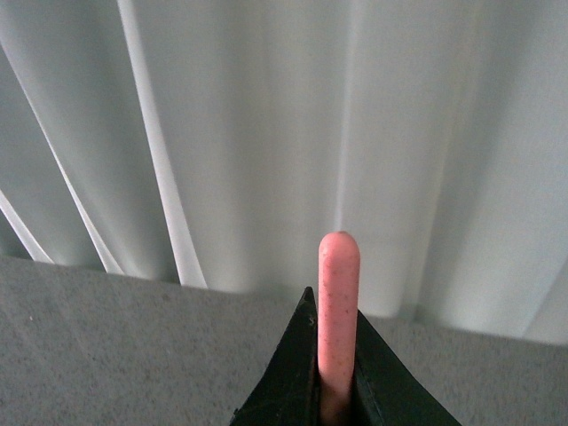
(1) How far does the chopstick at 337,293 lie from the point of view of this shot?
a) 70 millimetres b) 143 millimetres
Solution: a) 70 millimetres
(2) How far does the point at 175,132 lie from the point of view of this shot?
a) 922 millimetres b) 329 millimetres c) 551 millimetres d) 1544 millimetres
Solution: b) 329 millimetres
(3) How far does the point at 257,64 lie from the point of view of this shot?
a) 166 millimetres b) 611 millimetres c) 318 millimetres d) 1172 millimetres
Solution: c) 318 millimetres
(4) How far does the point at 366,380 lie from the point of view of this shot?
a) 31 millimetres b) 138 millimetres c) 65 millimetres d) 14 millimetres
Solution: c) 65 millimetres
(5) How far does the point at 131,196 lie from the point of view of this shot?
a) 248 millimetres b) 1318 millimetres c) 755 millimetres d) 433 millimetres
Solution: d) 433 millimetres
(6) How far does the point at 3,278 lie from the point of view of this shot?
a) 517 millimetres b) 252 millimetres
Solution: a) 517 millimetres
